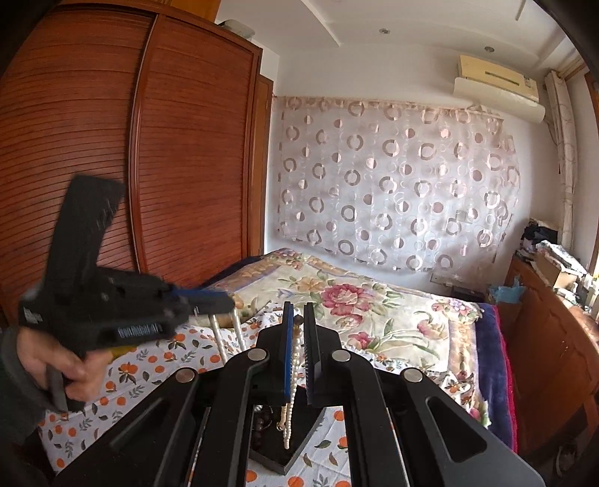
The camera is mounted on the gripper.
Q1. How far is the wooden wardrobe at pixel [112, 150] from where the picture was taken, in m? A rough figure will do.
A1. 0.60

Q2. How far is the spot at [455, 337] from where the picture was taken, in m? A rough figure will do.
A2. 0.83

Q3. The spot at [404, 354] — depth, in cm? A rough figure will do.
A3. 77

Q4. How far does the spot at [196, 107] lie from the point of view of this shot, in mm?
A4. 842

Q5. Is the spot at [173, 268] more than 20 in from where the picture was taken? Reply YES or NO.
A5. YES

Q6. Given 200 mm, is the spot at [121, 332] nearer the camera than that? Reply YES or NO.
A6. YES

